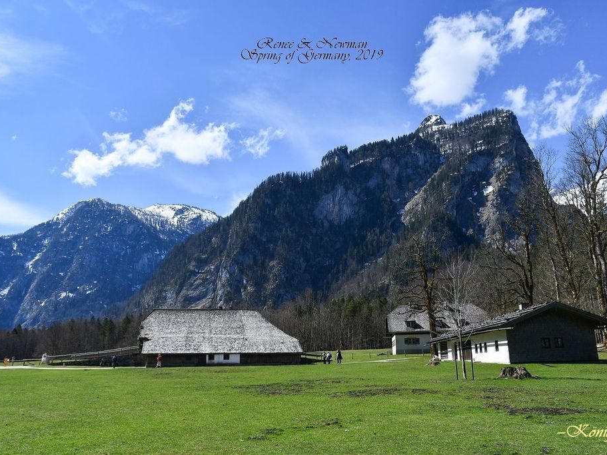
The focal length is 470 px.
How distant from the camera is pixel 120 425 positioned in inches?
576

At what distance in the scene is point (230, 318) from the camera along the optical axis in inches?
2767

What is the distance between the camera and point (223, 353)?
59235 millimetres

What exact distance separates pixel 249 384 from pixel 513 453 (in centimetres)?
2153

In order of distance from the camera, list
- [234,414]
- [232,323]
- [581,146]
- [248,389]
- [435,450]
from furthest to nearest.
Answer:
[232,323]
[581,146]
[248,389]
[234,414]
[435,450]

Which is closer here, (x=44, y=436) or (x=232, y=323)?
(x=44, y=436)

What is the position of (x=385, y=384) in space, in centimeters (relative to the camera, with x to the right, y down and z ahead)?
(458, 880, 2601)

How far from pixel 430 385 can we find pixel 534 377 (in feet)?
20.6

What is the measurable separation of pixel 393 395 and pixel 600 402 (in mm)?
7956

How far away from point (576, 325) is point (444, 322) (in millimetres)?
30646

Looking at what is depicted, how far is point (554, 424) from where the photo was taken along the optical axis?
12.9m

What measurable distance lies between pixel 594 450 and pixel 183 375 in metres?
34.1

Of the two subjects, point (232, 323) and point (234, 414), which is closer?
point (234, 414)

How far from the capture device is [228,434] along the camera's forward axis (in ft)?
42.3

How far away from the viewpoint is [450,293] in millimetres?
43646

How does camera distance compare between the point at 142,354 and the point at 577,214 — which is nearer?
the point at 577,214

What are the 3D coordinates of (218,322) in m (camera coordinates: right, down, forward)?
(-12.47, 13.86, 68.56)

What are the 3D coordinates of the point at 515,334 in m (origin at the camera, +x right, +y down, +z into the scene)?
(17.11, 8.67, 37.36)

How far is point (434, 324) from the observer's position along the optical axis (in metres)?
55.5

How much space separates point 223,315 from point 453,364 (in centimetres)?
3956

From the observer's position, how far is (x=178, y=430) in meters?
13.7

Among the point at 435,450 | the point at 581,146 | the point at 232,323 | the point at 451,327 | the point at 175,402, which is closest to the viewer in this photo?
the point at 435,450

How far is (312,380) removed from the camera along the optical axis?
1231 inches
